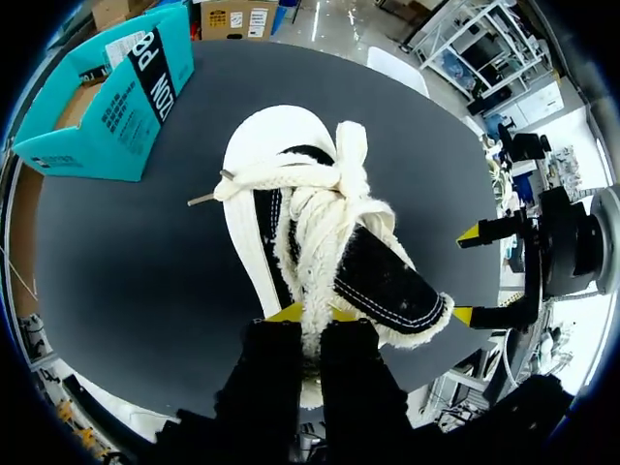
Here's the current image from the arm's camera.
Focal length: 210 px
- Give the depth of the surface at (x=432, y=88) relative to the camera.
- Roughly 179.6 centimeters.
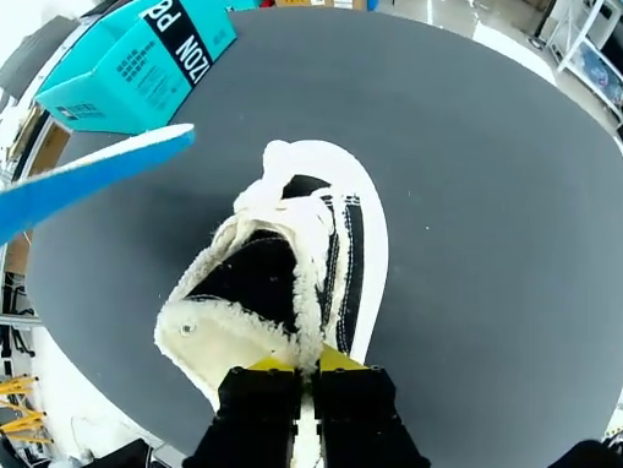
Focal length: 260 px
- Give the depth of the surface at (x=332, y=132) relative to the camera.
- Roughly 25.5 centimeters.
